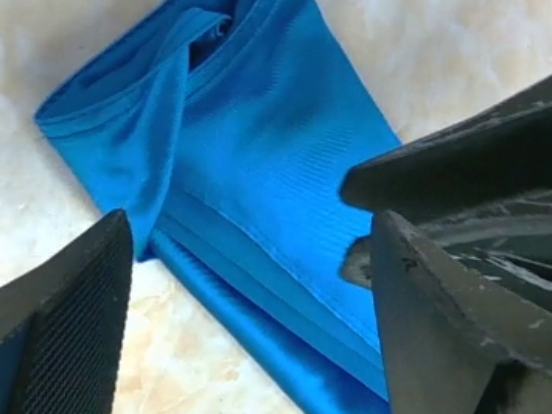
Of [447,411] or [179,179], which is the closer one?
[447,411]

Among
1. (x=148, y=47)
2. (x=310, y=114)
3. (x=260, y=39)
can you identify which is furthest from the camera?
(x=310, y=114)

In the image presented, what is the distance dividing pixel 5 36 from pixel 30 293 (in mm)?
103

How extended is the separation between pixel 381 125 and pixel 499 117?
8.0cm

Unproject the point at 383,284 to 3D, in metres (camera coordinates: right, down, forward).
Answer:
(0.021, 0.015, 0.137)

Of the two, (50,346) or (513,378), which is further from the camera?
(50,346)

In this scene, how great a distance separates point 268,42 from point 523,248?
10.2cm

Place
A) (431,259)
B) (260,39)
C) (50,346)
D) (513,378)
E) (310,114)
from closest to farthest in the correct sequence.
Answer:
(513,378)
(50,346)
(431,259)
(260,39)
(310,114)

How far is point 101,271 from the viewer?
11.8 cm

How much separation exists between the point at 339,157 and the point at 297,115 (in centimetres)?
2.5

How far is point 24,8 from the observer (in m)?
0.176

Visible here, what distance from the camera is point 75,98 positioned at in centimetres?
18.5

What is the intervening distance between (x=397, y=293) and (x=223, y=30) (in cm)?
11.3

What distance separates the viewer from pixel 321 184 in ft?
0.792

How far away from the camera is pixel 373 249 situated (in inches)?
5.78

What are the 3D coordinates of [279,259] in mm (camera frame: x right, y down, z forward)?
(1, 17, 235)

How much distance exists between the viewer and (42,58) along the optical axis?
0.182 meters

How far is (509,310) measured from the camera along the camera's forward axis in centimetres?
9.3

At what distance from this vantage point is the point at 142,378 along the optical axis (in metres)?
0.231

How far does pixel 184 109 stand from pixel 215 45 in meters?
0.022

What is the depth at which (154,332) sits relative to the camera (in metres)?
0.229

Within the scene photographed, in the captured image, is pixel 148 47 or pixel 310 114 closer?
pixel 148 47

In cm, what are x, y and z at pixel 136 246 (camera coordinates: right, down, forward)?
(-4.1, 1.1, 19.9)
